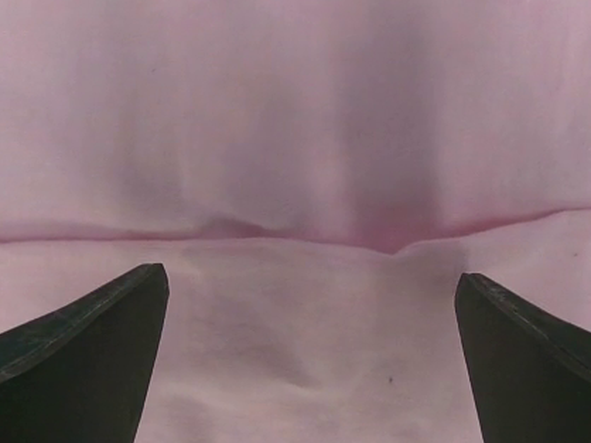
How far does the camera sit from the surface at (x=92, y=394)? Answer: About 0.106 m.
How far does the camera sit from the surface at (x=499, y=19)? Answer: About 0.153 m.
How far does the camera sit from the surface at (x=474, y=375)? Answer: About 0.133 m.
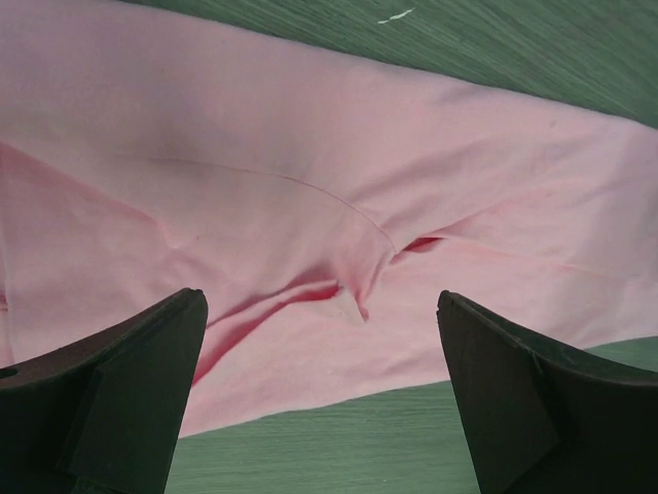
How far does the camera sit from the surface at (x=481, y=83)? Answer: About 0.253 m.
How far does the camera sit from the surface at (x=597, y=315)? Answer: About 0.382 m.
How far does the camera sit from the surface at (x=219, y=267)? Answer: About 0.209 m.
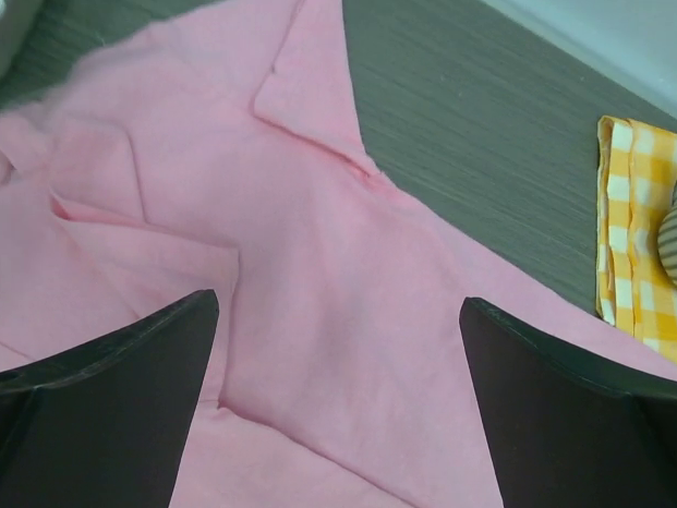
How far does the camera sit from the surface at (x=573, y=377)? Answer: About 0.078 m.
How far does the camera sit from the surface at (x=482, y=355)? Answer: About 0.127 m.
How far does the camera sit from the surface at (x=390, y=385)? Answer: About 0.306 m.
